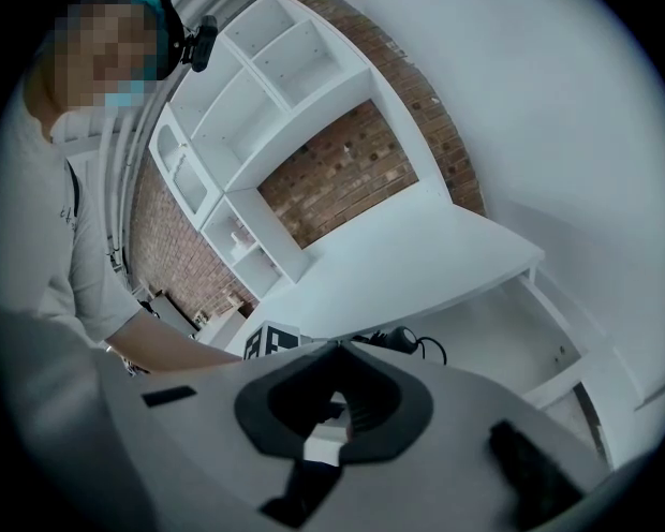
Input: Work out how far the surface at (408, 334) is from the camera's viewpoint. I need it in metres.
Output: It's roughly 0.193 metres from the lens.
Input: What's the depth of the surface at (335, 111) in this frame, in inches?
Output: Estimated at 19.2 inches.
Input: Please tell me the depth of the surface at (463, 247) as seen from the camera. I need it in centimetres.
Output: 28.4 centimetres.
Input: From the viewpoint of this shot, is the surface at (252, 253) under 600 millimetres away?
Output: no
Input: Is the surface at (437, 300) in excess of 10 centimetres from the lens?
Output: yes
